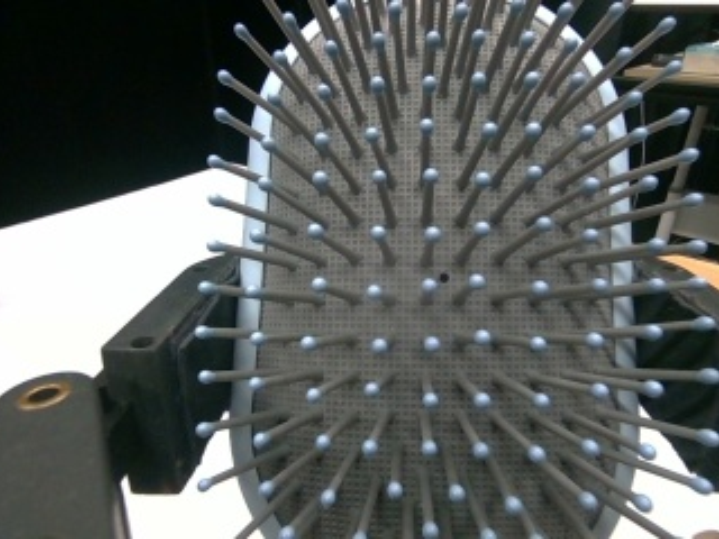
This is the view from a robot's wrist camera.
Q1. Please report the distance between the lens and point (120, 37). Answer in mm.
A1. Looks like 1103mm.

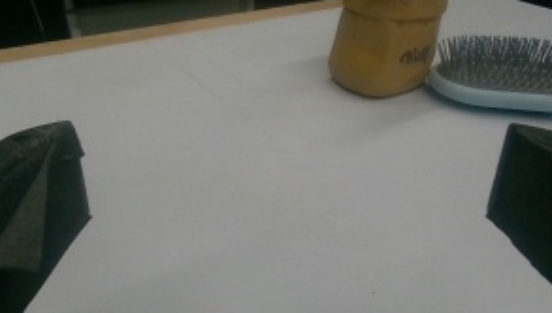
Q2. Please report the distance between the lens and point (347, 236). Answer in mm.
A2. Looks like 195mm.

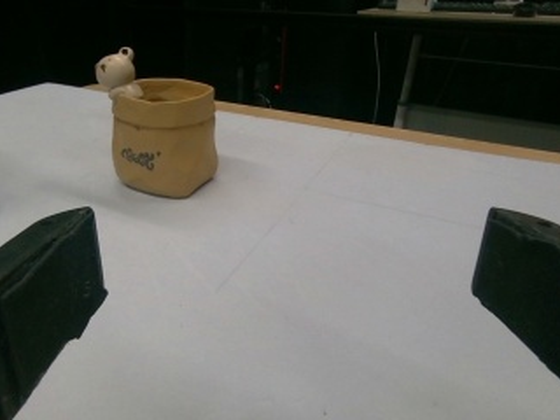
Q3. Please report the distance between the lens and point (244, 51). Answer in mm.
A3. Looks like 1890mm.

